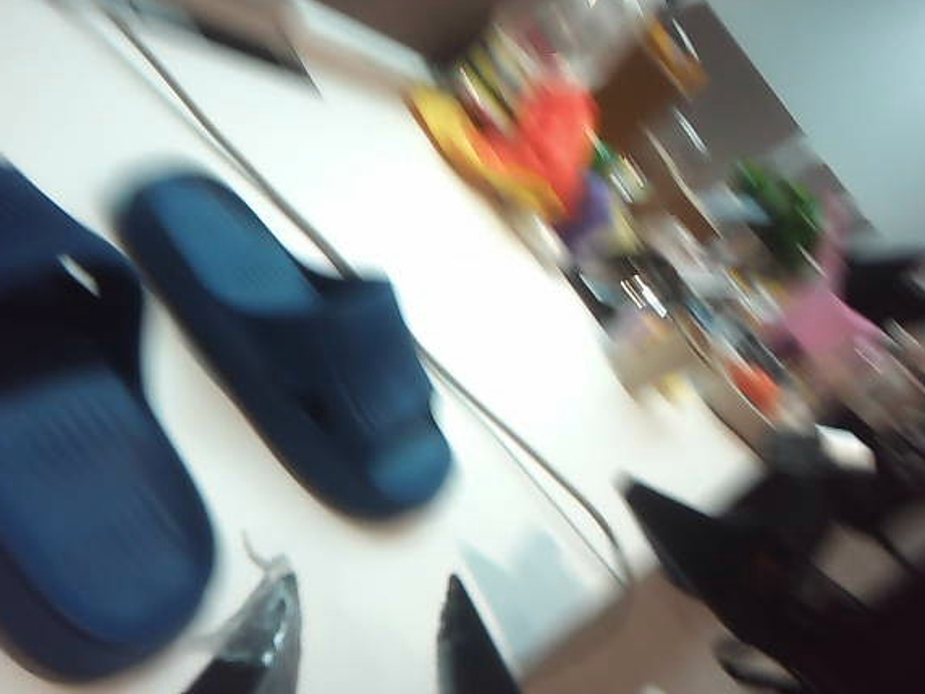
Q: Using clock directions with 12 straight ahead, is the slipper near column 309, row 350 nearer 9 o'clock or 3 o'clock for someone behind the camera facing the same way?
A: 9 o'clock
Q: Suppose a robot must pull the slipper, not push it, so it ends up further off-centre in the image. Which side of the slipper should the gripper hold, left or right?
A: left
